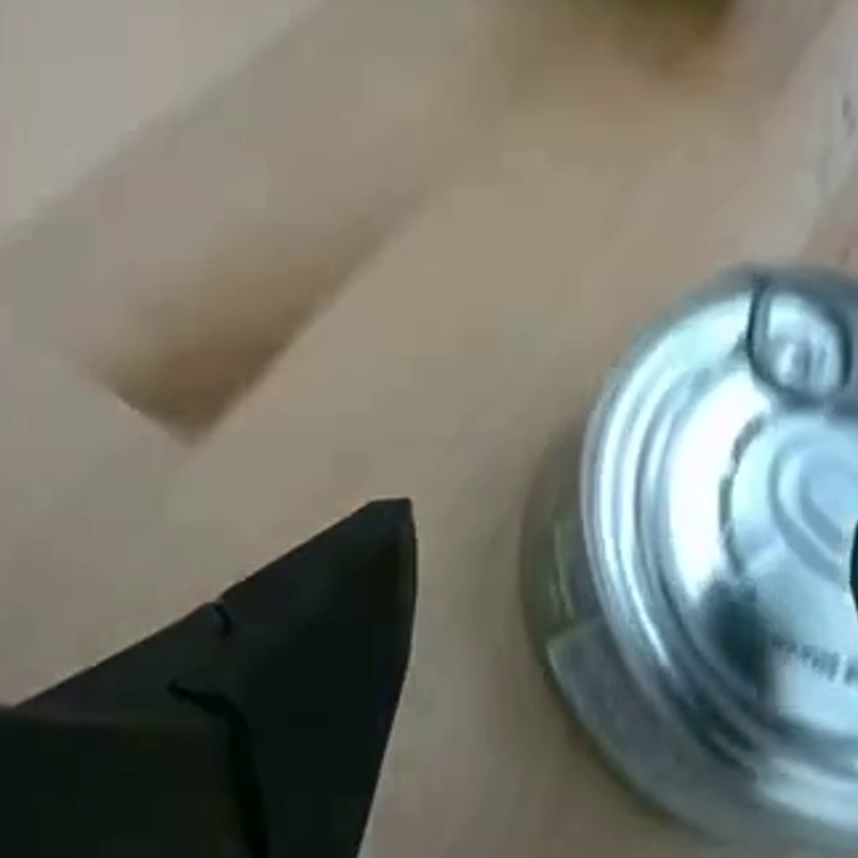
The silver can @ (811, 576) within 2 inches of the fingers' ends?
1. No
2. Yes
2. Yes

